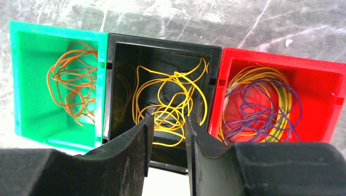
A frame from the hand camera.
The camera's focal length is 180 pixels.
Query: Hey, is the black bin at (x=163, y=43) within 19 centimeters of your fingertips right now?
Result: yes
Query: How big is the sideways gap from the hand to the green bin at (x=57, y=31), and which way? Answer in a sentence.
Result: The horizontal offset in the image from the tool tip to the green bin at (x=57, y=31) is 12.7 centimeters left.
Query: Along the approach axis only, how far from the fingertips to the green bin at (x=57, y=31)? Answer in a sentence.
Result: For the fingertips to be even with the green bin at (x=57, y=31), the arm must advance 10.0 centimeters.
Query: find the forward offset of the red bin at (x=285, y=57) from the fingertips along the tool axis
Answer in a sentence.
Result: In the gripper's forward direction, the gap from the tips to the red bin at (x=285, y=57) measures 5.6 centimeters.
